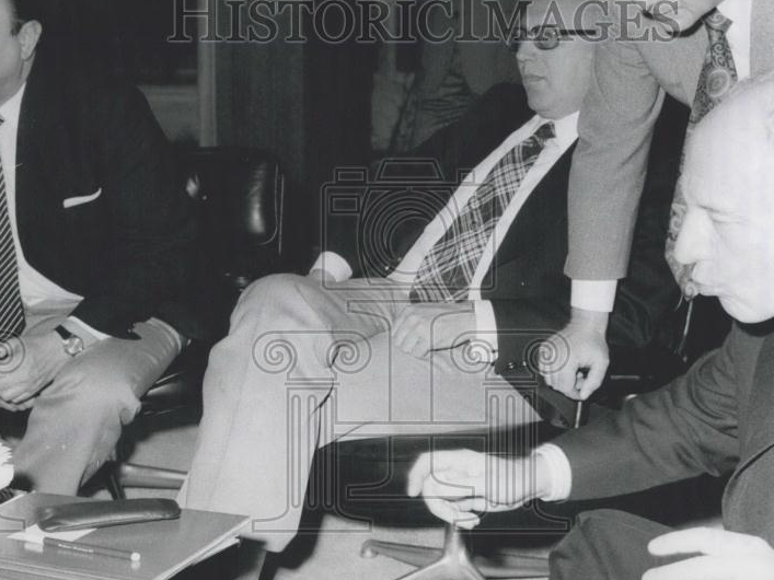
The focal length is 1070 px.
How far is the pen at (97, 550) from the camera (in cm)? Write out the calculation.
Edge pixels: (43, 541), (140, 558)
Actual span parallel to the image plane ~ 13.4 cm
Apparent span = sqrt((140 - 43)**2 + (558 - 541)**2) = 98 px
Depth = focal length * actual span / apparent span = 1070 * 13.4 / 98 = 146.3 cm
